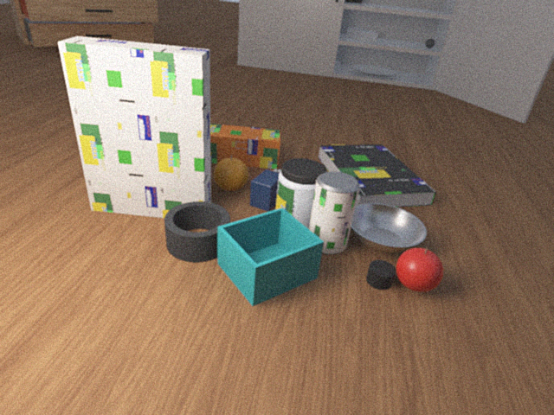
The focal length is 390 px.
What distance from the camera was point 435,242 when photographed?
2.258ft

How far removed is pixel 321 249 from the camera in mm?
552

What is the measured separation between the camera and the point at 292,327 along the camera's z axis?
1.635ft

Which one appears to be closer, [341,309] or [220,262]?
[341,309]

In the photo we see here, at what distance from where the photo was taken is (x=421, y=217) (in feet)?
2.48

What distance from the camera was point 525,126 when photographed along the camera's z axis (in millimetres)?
1326

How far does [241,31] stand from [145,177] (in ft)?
4.16

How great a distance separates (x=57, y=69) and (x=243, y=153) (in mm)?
1027

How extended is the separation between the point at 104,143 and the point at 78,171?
23.2cm

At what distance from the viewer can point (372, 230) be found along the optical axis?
69.7cm

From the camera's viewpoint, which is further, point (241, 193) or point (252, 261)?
point (241, 193)

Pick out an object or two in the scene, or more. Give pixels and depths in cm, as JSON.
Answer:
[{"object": "box", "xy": [140, 123], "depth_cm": 59.4}, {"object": "can", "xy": [333, 210], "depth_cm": 58.4}, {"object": "block", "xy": [264, 190], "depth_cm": 71.0}]

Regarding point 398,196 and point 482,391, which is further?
point 398,196

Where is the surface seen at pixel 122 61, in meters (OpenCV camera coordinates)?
(-0.217, -0.205, 0.548)

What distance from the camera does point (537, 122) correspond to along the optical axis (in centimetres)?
138.2

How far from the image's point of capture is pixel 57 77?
1367mm

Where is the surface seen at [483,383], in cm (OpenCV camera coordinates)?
(23.9, 20.4, 45.1)

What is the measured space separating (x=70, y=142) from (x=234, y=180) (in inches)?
17.78
